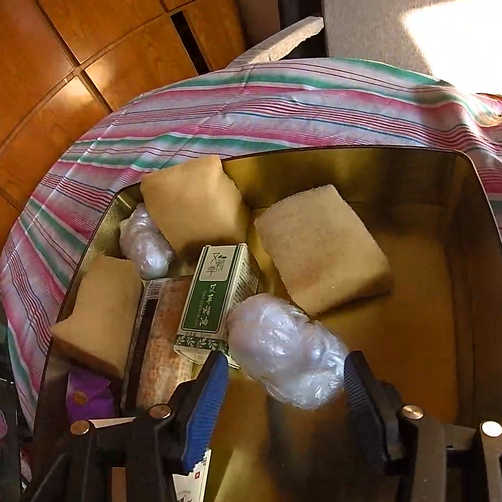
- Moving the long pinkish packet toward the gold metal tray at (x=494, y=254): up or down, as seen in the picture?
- Up
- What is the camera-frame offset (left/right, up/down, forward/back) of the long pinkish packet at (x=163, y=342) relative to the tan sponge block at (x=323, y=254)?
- Left 0.097 m, down 0.052 m and forward 0.018 m
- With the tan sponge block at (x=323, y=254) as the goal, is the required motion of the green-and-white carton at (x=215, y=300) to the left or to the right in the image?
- Right
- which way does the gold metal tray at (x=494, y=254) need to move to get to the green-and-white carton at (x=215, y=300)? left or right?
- Left
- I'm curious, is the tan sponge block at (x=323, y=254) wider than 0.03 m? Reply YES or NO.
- YES
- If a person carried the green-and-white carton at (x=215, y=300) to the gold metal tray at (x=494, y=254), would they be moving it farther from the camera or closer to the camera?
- Closer
